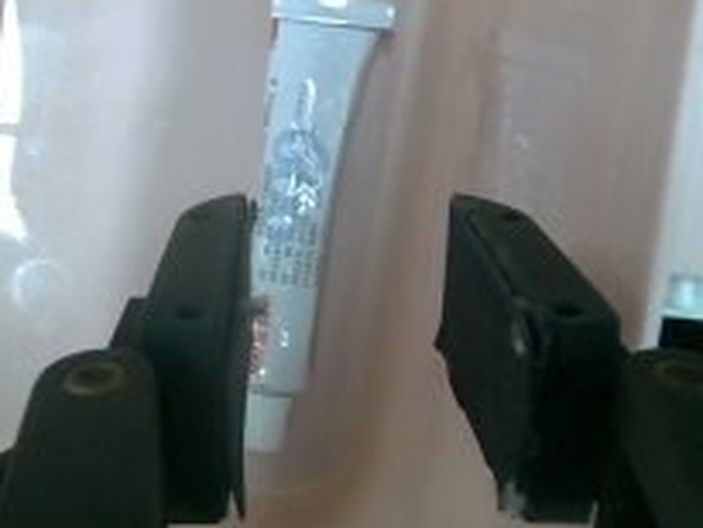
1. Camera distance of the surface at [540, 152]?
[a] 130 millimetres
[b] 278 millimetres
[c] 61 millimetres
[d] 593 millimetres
a
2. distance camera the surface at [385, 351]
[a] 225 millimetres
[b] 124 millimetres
a
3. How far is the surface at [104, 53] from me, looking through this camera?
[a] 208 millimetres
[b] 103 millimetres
a
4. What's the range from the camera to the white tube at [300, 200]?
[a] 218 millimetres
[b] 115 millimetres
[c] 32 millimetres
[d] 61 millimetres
a
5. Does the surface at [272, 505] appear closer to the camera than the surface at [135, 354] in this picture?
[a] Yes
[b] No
b
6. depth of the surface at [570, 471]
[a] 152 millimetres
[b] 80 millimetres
b
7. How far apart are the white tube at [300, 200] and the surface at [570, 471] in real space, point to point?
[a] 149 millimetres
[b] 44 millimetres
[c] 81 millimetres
a
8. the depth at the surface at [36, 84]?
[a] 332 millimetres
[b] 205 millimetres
b
